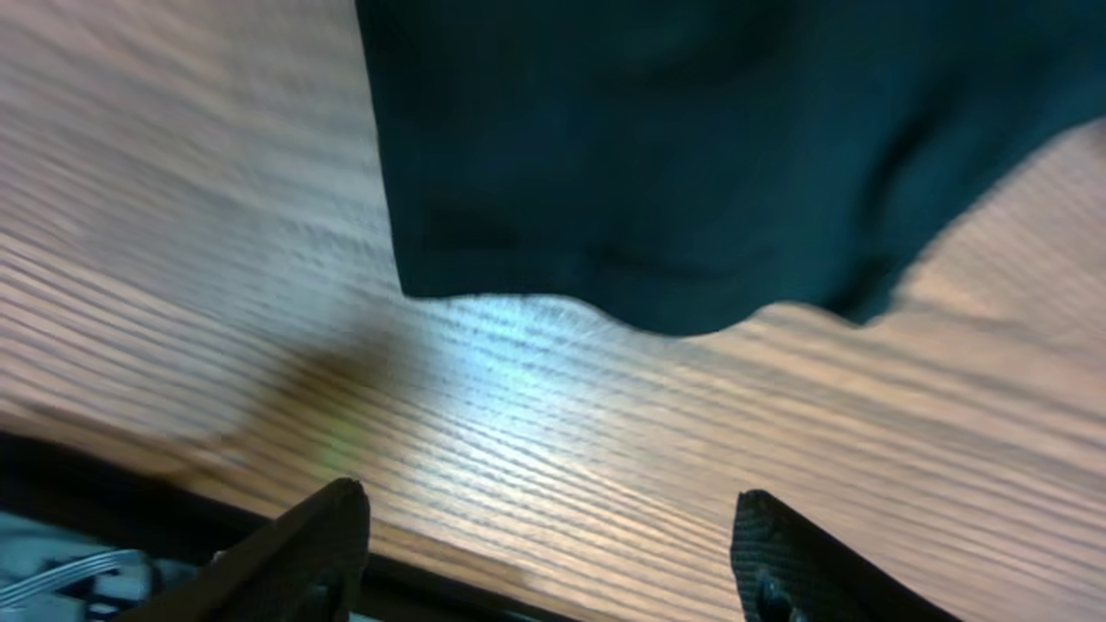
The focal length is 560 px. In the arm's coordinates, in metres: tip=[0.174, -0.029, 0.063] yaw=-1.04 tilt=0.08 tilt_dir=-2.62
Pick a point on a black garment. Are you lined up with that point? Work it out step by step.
Black garment: at (688, 161)
Going straight down, the gripper lands at: (553, 287)
Error right in the image ≈ 0.035 m
Error up in the image ≈ 0.038 m
Image right, in the arm's axes = (cos(yaw), sin(yaw)) = (cos(-1.04), sin(-1.04)) = (0.506, -0.862)
Image up, in the arm's axes = (-sin(yaw), cos(yaw)) = (0.862, 0.506)
Move = error right * image right + error up * image up = 0.035 * (0.506, -0.862) + 0.038 * (0.862, 0.506) = (0.050, -0.011) m
Goal = tip + move = (0.174, -0.029) + (0.050, -0.011) = (0.224, -0.040) m
Distance to move = sqrt(0.050^2 + (-0.011)^2) = 0.051 m
Lined up (within 0.02 m)? 0.051 >= 0.02, so no
